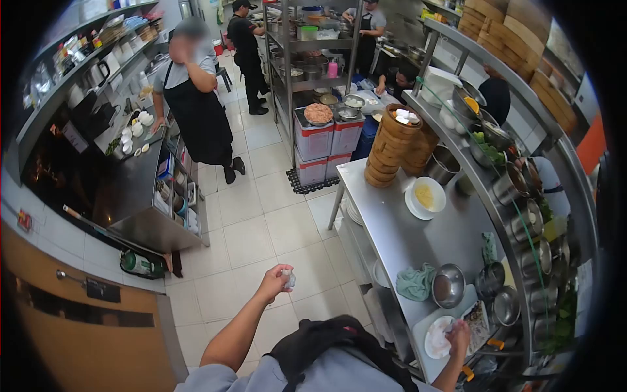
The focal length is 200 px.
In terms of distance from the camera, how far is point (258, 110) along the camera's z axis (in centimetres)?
224.6

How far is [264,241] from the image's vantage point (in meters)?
1.606

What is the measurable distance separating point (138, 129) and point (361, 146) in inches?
72.24

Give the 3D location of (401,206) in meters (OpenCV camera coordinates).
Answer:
(0.445, 0.025, 0.862)

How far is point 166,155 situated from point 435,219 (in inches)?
65.56

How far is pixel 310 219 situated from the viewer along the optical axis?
5.576 feet

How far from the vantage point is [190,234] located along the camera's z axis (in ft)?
4.593

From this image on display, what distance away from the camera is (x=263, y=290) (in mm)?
524

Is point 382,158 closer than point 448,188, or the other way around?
point 382,158

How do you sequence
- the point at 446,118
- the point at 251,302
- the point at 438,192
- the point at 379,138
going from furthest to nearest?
the point at 438,192, the point at 379,138, the point at 446,118, the point at 251,302

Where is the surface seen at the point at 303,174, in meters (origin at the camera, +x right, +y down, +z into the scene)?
(-0.021, -0.225, 1.685)

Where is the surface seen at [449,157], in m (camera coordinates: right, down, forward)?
(0.764, -0.236, 0.859)

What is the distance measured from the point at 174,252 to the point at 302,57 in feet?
6.598

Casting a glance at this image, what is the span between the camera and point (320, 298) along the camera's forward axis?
137.3 cm

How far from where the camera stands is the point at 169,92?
0.968m

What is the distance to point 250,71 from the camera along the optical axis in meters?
1.813

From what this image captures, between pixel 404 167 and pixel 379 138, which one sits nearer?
pixel 379 138

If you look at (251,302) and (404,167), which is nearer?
(251,302)

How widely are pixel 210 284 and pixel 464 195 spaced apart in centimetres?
188.8

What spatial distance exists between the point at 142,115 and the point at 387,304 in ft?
7.439

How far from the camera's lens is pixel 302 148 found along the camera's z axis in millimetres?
1495

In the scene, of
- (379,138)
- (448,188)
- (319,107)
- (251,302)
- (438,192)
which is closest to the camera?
(251,302)

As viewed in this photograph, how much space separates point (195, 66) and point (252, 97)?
1.385 m
